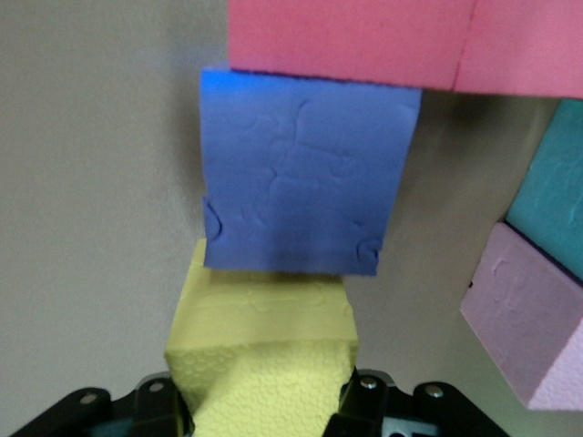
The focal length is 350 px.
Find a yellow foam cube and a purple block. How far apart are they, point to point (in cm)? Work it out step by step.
Yellow foam cube: at (261, 346), depth ≈ 10.8 cm
Purple block: at (521, 305), depth ≈ 16.2 cm
Offset across the image ≈ 11.6 cm
Depth offset = 16.2 - 10.8 = 5.4 cm
Straight-line distance = √(offset across the image² + depth offset²) = √(11.6² + 5.4²) = 12.8 cm
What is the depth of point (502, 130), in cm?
15.9
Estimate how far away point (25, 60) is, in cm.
13.8
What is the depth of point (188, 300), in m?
0.121
